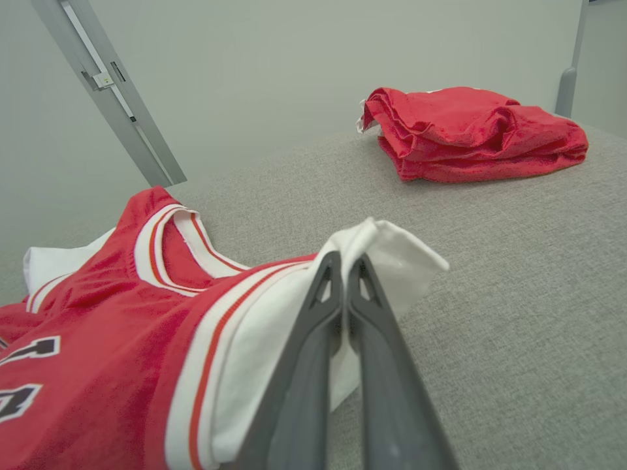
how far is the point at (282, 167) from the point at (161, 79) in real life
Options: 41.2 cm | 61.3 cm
41.2 cm
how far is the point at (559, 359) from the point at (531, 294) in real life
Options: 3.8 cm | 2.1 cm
3.8 cm
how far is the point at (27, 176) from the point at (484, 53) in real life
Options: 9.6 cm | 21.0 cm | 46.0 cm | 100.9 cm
100.9 cm
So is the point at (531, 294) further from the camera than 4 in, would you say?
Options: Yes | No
Yes
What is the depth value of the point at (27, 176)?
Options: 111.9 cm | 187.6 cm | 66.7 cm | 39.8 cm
66.7 cm
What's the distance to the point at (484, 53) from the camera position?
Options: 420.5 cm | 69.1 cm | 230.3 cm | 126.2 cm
69.1 cm
